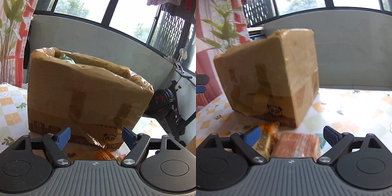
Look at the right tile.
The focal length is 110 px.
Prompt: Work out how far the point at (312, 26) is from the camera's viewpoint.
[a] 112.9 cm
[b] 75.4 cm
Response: a

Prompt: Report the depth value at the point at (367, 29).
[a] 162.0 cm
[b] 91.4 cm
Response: b

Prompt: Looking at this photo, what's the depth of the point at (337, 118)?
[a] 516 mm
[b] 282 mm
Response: b

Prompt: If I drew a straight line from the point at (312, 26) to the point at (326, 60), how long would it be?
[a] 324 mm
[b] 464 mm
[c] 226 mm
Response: b

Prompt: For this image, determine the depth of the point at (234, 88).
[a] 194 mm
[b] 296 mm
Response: b

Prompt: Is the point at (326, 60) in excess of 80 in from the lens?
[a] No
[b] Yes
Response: a

